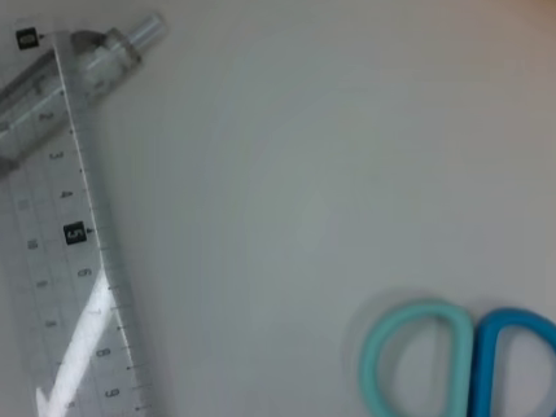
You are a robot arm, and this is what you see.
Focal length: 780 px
Question: Is the spot at pixel column 485, row 209 more distant from the camera than 0.5m? Write 1 for yes and 0 for no.
Answer: 0

Question: The spot at pixel column 346, row 67: more than 0.1m from the lens or not? Write 1 for yes and 0 for no.
Answer: 1

Question: Report the depth value at the spot at pixel column 71, row 149.
Answer: 0.200m

